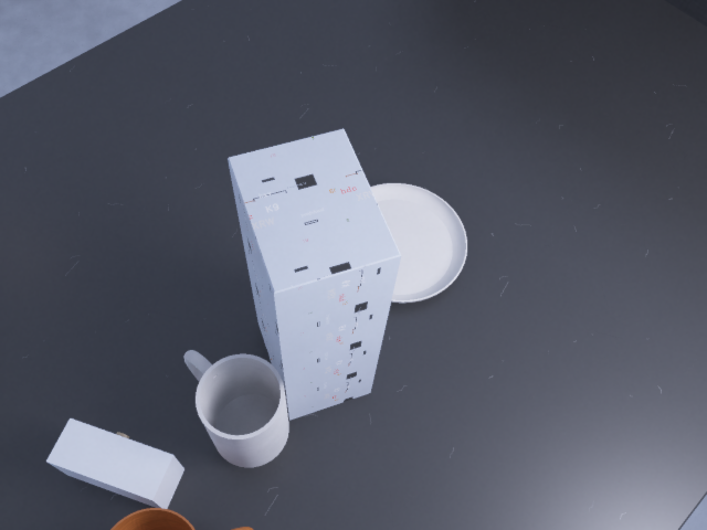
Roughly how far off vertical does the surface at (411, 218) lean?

About 90°

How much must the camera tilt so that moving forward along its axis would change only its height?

About 29°

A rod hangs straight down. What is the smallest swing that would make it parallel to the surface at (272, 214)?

About 90°

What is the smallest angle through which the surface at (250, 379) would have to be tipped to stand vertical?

About 0°

